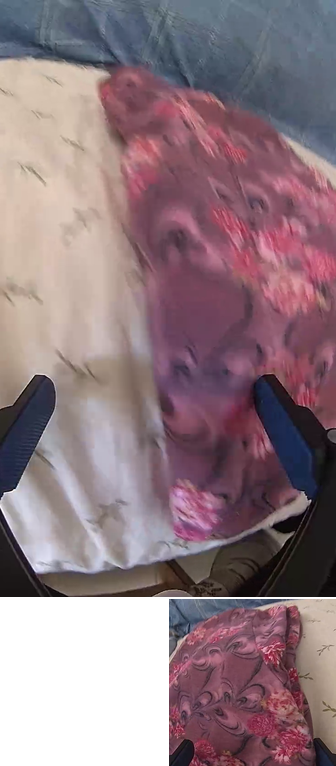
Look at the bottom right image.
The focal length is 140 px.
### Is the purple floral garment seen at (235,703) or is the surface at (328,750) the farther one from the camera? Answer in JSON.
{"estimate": "purple floral garment seen at (235,703)"}

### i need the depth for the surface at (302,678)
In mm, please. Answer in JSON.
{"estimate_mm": 142}

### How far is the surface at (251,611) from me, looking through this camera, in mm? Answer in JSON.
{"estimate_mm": 197}

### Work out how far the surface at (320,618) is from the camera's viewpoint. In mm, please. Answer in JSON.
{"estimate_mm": 195}

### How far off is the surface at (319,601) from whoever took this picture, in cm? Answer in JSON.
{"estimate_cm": 24.5}

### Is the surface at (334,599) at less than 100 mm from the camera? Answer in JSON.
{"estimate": false}

